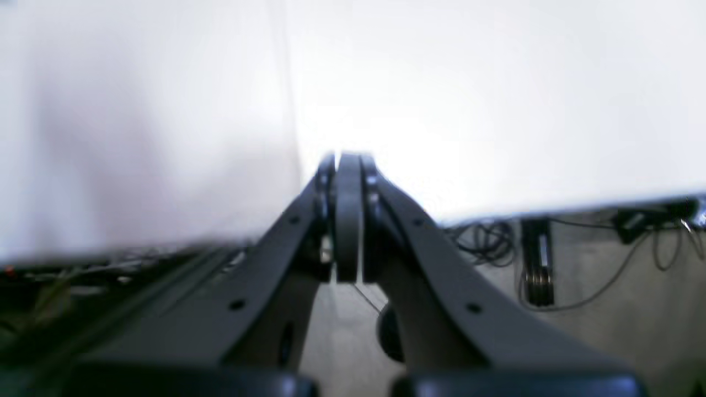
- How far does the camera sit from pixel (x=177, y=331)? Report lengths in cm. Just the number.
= 5.0
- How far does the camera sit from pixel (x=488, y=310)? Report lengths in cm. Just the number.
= 5.5
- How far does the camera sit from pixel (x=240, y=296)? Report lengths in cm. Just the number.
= 5.8
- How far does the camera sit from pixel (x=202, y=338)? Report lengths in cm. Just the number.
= 4.8
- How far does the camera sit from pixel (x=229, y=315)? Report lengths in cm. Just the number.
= 5.3
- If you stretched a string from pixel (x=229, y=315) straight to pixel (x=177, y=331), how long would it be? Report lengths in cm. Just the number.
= 0.8
